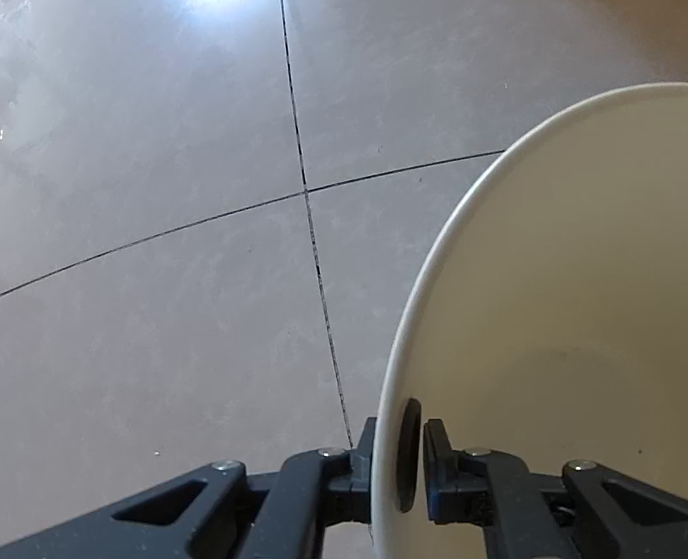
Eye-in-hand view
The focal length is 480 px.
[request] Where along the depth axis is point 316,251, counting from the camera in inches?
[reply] Approximately 15.5 inches.
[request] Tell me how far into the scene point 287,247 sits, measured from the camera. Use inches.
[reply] 15.7 inches from the camera.
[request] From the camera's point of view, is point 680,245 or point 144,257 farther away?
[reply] Point 144,257 is further.
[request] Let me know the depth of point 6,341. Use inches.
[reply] 17.0 inches from the camera.
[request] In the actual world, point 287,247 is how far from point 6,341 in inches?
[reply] It comes to 13.3 inches.
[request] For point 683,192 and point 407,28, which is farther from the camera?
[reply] Point 407,28 is further.
